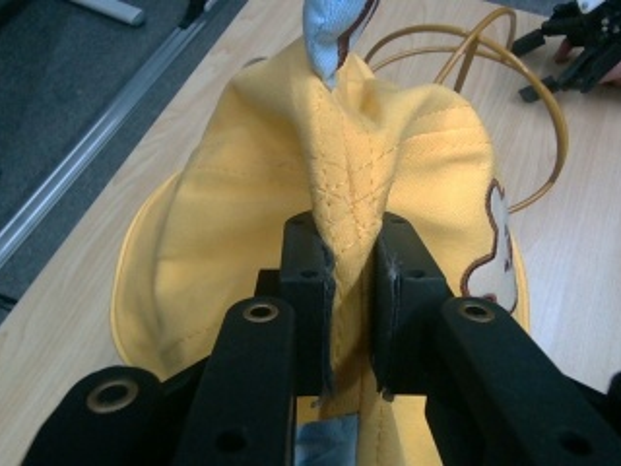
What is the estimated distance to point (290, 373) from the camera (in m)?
0.060

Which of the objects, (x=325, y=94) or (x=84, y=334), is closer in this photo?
(x=325, y=94)

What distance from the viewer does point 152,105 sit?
4.565 ft

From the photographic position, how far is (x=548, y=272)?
441 millimetres

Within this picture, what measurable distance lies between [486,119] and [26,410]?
604 mm

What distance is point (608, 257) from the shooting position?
0.444 m

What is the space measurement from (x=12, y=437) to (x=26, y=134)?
1274mm

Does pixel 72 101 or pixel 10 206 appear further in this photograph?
pixel 72 101

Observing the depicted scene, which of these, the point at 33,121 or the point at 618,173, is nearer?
the point at 618,173

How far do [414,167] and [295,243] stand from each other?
5.5cm

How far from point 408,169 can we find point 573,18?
51.8 centimetres

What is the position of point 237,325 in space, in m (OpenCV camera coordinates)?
(-0.012, 0.015, 0.070)

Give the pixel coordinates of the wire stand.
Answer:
[542,90]

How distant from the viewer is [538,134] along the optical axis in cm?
51.6

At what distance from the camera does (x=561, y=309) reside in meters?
0.424

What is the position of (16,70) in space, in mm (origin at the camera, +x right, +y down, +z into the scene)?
(-1059, -584, 1489)

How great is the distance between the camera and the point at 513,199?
480 millimetres

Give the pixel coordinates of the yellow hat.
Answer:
(282, 175)

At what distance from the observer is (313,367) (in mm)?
82
